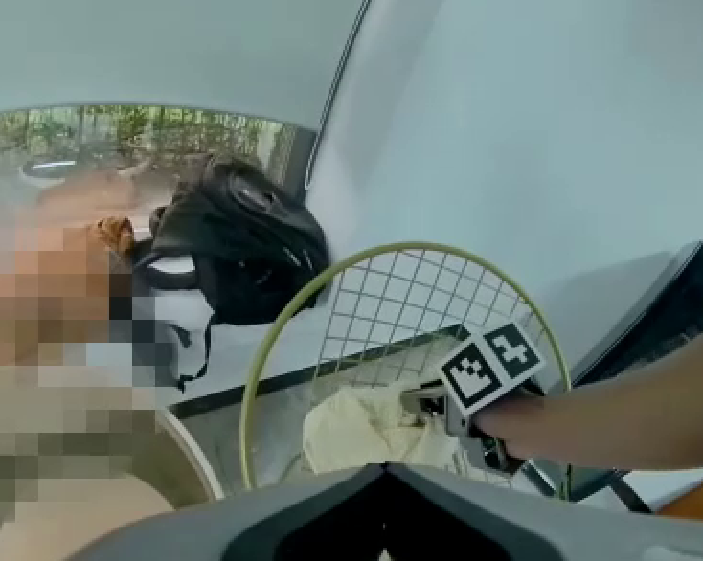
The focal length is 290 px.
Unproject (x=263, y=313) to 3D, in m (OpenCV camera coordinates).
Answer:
(-0.192, 0.068, 0.621)

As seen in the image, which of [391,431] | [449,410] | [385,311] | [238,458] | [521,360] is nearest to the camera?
[521,360]

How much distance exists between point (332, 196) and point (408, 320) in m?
0.63

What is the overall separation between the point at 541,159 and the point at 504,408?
3.306 feet

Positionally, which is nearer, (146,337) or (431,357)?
(146,337)

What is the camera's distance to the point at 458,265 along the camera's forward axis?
3.501 feet

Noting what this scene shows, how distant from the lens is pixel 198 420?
0.77 meters

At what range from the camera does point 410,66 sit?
495 millimetres

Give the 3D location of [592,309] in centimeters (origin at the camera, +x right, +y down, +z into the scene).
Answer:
(105.4, 9.6, 101.4)

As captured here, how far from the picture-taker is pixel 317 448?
14.27 inches

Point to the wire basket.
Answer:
[414,267]

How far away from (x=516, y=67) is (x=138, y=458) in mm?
1197

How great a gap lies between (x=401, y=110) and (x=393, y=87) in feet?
0.18

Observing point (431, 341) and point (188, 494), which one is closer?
point (188, 494)

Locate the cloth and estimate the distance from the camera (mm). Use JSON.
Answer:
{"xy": [351, 433], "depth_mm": 371}

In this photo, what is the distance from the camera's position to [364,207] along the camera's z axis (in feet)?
2.12

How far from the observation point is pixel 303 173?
0.79m

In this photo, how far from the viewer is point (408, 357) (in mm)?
1256

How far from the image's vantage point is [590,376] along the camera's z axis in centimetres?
72.5
